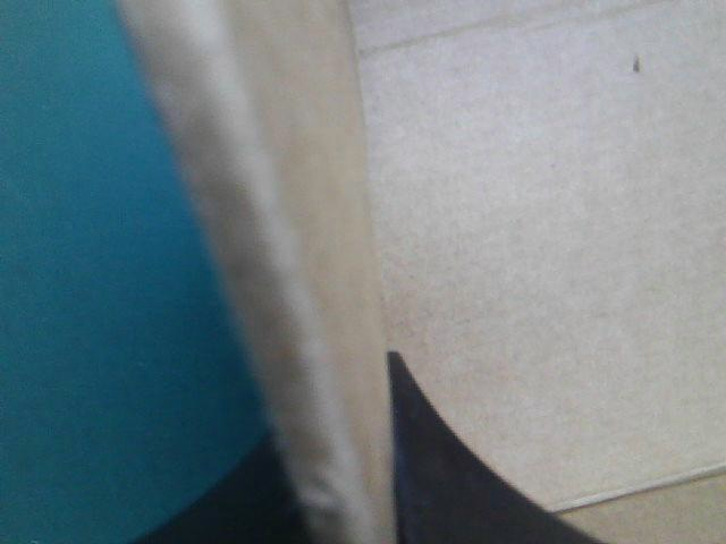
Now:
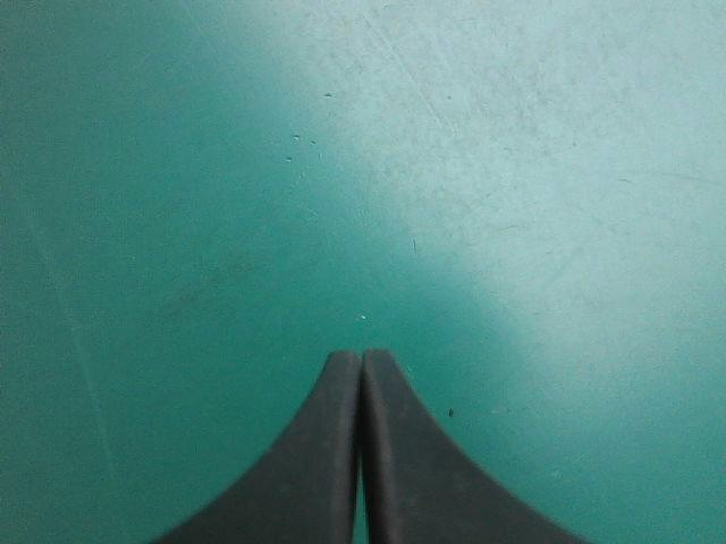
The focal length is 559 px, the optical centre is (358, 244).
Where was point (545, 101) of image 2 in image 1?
out of view
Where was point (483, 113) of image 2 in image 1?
out of view
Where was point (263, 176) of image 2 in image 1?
out of view
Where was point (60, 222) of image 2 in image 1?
out of view
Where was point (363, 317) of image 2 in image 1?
out of view
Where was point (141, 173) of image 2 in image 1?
out of view
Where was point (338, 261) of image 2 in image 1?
out of view
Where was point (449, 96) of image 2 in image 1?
out of view
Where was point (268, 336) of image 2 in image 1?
out of view
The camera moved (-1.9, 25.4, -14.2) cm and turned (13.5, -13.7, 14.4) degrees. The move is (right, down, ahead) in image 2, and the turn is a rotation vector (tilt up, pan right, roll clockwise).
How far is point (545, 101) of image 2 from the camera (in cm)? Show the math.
Match in image 1: out of view, so can't triangulate
Depth by eye ≈ 29.6 cm
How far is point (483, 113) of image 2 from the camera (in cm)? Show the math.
Match in image 1: out of view, so can't triangulate
Depth by eye ≈ 30.1 cm
